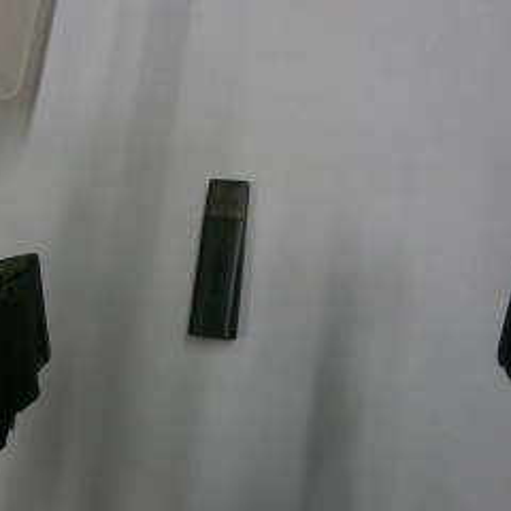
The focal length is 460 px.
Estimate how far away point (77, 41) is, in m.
0.207
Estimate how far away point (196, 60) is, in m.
0.197
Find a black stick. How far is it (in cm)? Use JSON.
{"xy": [218, 256], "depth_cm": 17.4}
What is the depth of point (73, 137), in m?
0.199
